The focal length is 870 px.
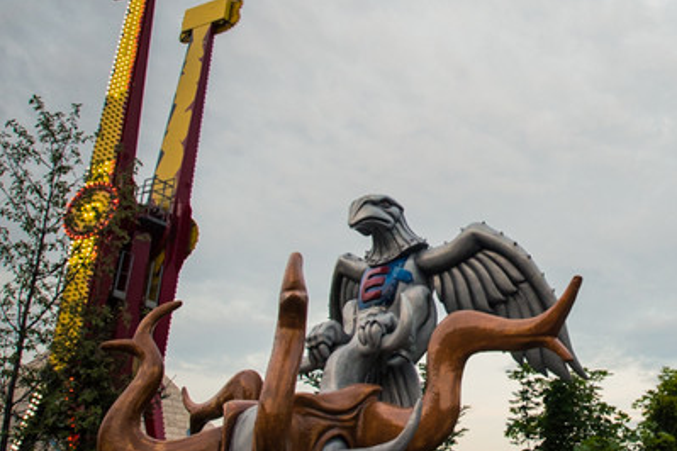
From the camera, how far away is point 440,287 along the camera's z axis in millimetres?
8064

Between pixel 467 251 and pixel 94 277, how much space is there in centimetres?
466

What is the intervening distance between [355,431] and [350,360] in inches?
45.1

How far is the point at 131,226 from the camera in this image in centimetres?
1180

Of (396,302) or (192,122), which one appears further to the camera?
(192,122)

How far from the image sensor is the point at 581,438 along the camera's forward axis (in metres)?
10.00

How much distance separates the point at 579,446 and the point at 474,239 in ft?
10.6

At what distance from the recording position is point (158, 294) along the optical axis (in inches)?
1062

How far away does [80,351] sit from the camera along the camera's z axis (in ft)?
32.0

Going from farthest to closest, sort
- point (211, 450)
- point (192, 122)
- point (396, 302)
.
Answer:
point (192, 122) > point (396, 302) > point (211, 450)

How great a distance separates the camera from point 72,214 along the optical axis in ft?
33.3

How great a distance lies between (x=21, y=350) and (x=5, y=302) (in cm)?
54

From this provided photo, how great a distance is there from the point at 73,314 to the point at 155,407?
10.0m

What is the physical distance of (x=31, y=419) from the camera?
30.4 feet

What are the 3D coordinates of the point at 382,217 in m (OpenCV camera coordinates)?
(0.42, -0.06, 7.93)

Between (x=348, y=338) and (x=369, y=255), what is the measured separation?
39.0 inches

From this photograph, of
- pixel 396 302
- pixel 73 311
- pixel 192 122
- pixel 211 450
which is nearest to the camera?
pixel 211 450

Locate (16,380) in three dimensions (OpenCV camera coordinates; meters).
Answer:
(-3.17, 1.57, 9.10)

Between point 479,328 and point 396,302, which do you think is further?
point 396,302

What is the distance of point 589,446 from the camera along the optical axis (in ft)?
30.5

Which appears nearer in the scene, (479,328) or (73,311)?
(479,328)

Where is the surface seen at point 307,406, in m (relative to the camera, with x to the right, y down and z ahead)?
(-0.19, 1.23, 5.89)

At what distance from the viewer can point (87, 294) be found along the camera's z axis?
38.4 feet
